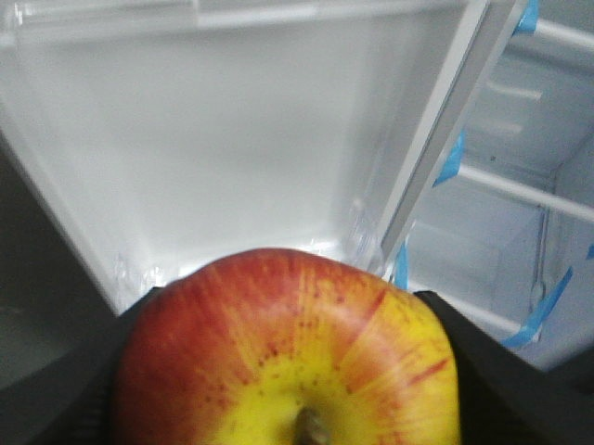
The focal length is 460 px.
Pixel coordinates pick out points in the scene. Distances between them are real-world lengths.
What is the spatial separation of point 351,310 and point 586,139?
1.102m

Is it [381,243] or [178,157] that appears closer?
[178,157]

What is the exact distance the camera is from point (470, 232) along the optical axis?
4.097ft

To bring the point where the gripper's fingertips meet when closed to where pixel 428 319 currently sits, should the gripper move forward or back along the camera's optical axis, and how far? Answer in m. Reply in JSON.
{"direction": "back", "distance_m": 0.030}

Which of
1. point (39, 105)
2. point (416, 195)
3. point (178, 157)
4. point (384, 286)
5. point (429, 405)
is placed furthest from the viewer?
point (416, 195)

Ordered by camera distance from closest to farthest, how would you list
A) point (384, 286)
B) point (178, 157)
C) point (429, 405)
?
point (429, 405)
point (384, 286)
point (178, 157)

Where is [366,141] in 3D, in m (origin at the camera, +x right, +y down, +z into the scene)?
(0.070, -0.065, 0.449)

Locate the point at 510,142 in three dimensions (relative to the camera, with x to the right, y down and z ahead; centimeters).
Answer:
(48.6, -14.6, 103.5)

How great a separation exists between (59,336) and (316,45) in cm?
117.6

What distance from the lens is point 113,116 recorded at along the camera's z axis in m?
0.347

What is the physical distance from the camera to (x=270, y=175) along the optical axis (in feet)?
1.492

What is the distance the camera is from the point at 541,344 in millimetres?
867

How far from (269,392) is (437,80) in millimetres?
329

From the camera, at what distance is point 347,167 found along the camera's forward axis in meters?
0.475

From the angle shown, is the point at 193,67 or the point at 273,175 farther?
the point at 273,175

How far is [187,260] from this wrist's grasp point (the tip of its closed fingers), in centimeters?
43.8

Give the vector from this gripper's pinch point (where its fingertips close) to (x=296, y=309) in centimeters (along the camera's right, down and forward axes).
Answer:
(0.0, -1.1, -3.7)

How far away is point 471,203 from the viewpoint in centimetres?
124.1

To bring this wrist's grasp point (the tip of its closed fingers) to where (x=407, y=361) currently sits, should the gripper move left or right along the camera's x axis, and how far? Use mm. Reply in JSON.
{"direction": "right", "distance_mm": 20}

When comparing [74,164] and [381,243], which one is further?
[381,243]

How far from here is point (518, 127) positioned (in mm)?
989

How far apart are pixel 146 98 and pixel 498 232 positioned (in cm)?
111.4

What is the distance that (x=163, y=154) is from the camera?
39.2 cm

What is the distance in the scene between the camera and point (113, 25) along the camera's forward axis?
0.969 ft

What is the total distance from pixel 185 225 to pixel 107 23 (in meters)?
0.232

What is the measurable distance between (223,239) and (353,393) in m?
0.454

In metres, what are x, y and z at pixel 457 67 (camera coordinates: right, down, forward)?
(0.126, -0.109, 0.357)
